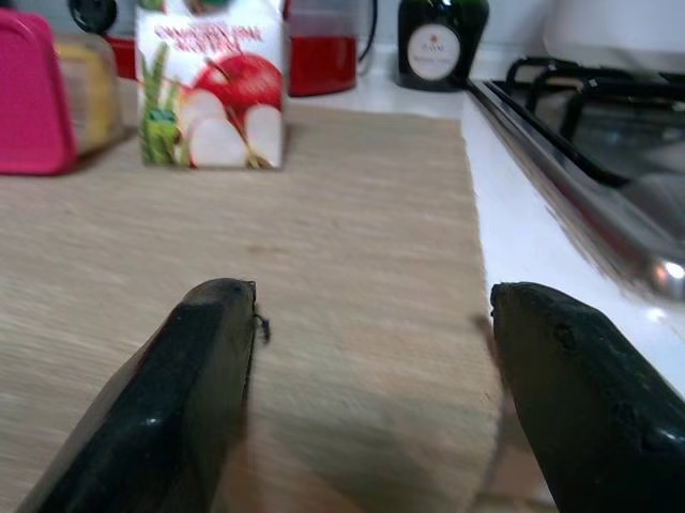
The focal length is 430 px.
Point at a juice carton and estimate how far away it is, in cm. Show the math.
Location: (210, 59)
Endpoints: (139, 84), (285, 84)
Size in pixels = 285 - 139 = 146 px
Actual size ~ 6.6 cm
Distance from the camera = focal length * actual size / size in pixels = 430 * 6.6 / 146 = 19.4 cm
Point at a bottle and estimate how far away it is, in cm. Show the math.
Location: (439, 31)
Endpoints: (398, 45), (477, 45)
Size in pixels = 477 - 398 = 79 px
Actual size ~ 8.7 cm
Distance from the camera = focal length * actual size / size in pixels = 430 * 8.7 / 79 = 47.4 cm
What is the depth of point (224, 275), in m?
0.12
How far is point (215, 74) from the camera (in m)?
0.19
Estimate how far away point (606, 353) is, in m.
0.07
